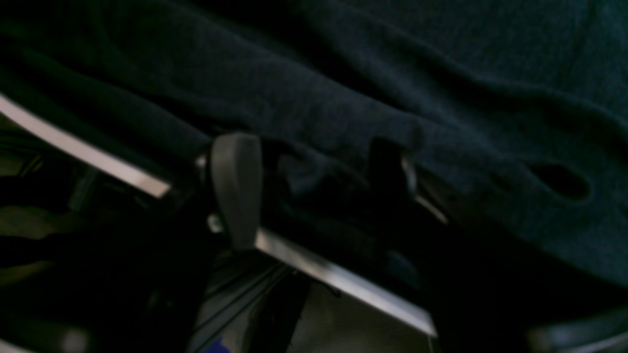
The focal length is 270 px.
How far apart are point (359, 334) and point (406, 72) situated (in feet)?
2.854

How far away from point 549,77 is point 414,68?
6.3 centimetres

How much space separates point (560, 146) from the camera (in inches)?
4.51

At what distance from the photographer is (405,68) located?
0.124 metres

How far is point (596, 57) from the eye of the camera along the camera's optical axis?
0.121m

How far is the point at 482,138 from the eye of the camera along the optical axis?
0.120m

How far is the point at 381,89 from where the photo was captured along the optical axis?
12.4 cm

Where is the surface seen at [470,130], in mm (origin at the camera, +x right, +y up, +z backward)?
(70, 21, -121)

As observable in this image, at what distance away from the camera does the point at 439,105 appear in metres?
0.123

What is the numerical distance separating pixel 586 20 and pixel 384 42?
0.094 meters

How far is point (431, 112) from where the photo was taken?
0.121 metres

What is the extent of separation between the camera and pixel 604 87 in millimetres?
121

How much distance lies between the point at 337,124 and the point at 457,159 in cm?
5.5

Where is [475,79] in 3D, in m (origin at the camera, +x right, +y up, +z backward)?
(0.071, 0.043, -0.119)

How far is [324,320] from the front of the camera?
2.725 ft

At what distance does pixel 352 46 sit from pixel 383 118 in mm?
37

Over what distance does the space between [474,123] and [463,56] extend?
0.036 metres

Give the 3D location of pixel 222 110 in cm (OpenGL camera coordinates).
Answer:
(-4.4, 3.2, -12.8)
